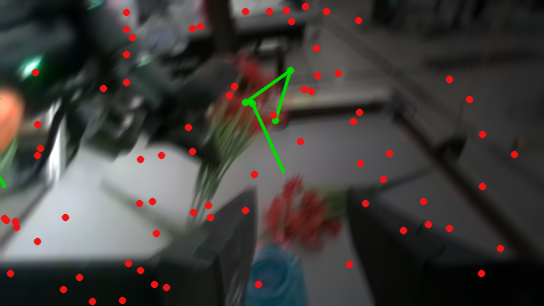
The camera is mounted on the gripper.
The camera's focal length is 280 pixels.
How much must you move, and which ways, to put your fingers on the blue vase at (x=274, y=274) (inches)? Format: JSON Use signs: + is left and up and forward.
{"left_in": 0.5, "up_in": -4.7, "forward_in": 3.3}

